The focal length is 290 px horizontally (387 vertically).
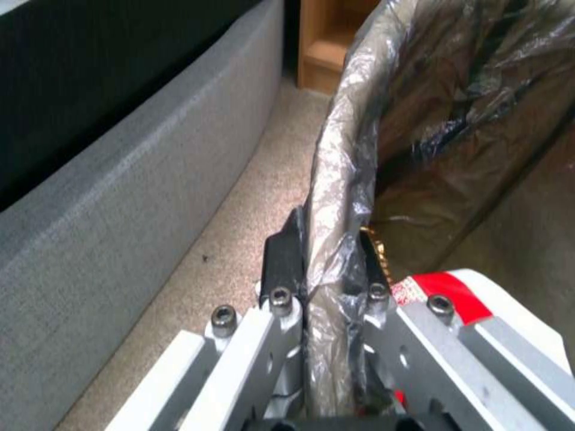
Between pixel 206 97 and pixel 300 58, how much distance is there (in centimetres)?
40.9

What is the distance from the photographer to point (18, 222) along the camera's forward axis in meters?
0.277

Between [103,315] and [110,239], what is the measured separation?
0.082m

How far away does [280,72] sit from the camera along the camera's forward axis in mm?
743

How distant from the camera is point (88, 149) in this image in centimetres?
33.6

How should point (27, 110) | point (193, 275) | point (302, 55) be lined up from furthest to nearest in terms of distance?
point (302, 55), point (193, 275), point (27, 110)

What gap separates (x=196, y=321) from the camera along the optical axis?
1.507 ft

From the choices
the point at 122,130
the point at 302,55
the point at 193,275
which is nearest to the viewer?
the point at 122,130

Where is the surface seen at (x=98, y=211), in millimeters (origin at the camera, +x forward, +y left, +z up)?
(331, 214, 6)

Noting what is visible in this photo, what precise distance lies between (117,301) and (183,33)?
0.976 feet

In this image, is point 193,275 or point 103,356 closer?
point 103,356

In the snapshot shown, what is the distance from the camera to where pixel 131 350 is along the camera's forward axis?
16.71 inches

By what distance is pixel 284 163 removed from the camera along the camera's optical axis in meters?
0.656

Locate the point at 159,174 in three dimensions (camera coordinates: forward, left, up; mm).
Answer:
(405, 176, 46)

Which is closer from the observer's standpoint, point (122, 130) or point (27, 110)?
point (27, 110)

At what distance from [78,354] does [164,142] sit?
0.747ft

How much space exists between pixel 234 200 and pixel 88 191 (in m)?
0.295

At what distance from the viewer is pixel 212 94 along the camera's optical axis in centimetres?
46.3

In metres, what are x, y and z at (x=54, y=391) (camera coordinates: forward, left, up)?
(0.345, 0.276, -0.155)

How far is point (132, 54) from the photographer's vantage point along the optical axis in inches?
13.50

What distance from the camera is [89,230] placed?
1.072ft

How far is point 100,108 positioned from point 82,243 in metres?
0.118

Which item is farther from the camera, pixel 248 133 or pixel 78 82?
pixel 248 133
